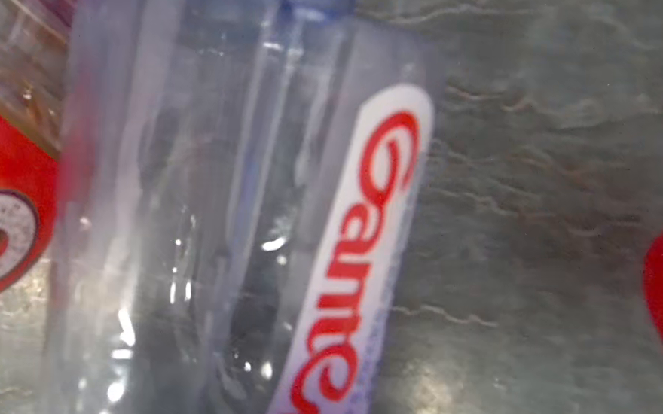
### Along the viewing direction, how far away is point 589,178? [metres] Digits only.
0.116

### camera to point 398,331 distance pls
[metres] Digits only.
0.118

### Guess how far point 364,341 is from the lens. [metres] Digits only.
0.085

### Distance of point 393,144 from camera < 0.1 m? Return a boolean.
true

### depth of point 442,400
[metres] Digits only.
0.121

